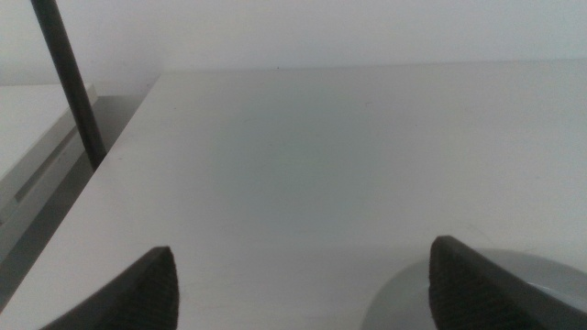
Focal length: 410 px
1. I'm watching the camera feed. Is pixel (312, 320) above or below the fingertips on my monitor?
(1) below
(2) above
1
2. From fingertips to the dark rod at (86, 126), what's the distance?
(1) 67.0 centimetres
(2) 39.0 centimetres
2
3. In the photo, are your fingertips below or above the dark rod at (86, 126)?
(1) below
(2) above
1
